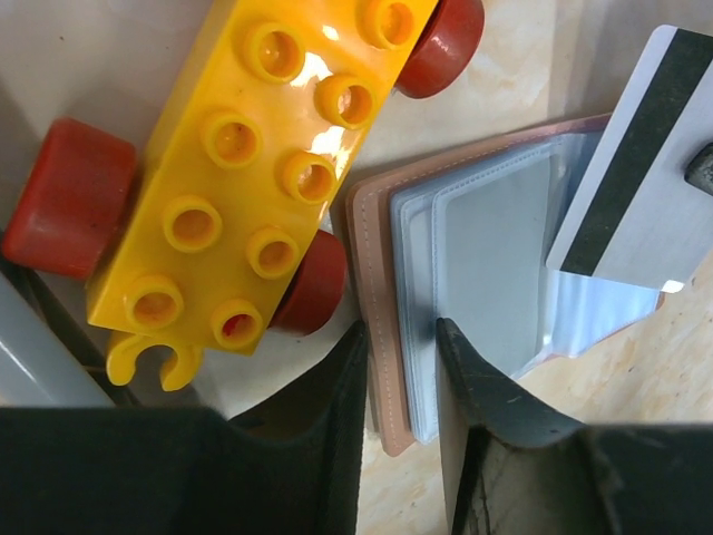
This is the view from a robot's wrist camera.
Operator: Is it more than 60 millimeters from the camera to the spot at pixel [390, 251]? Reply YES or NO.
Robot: YES
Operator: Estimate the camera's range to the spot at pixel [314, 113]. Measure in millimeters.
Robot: 89 millimeters
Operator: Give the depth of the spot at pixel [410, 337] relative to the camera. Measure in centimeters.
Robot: 14.9 centimeters
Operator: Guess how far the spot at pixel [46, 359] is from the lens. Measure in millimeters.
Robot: 93 millimeters
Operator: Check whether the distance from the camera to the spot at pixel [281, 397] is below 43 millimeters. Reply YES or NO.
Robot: NO
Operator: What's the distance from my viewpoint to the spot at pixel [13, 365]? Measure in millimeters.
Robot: 92 millimeters
